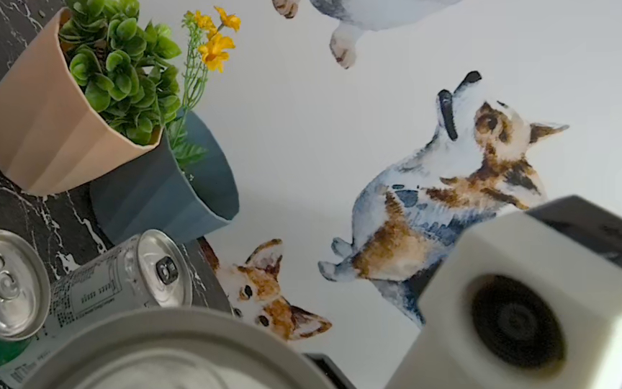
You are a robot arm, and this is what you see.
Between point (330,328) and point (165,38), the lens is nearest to point (165,38).
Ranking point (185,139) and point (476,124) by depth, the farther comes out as point (476,124).
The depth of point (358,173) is 27.8 inches.
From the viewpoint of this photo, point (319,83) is 27.2 inches away.
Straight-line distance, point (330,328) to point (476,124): 12.8 inches.
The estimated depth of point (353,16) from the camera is 26.4 inches.
